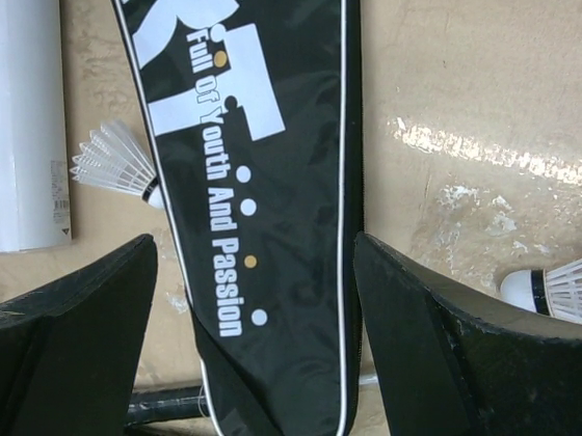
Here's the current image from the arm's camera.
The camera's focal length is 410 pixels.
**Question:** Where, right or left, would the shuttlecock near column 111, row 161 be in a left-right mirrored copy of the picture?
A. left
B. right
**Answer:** B

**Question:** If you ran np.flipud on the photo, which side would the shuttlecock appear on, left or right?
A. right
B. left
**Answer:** B

